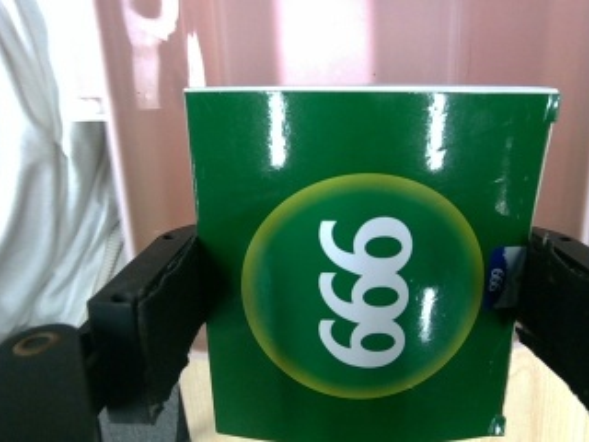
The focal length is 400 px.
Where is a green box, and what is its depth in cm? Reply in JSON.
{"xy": [365, 185], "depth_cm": 8.1}
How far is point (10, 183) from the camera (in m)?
0.263
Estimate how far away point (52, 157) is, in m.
0.272
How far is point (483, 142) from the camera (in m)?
0.078
